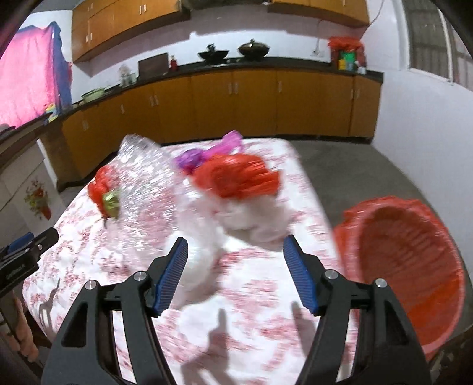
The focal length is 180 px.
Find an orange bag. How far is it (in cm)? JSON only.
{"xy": [239, 175], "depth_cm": 18.5}
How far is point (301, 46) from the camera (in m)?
1.474
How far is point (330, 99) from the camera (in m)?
1.379
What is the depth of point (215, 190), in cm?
20.3
